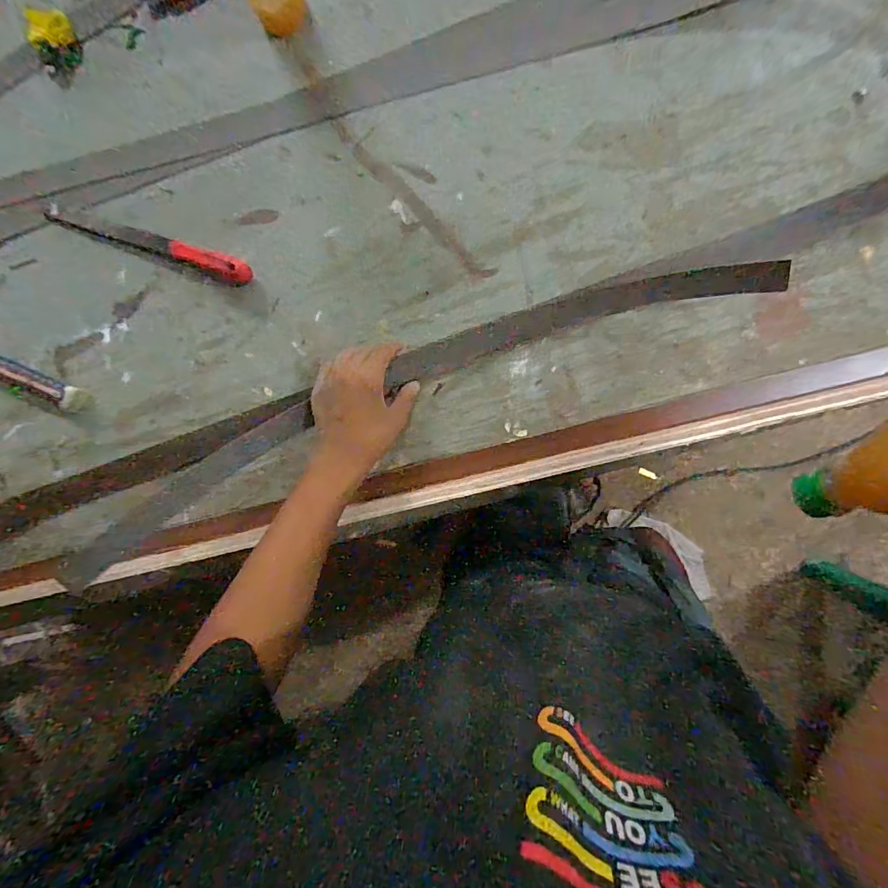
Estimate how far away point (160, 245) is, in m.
0.551
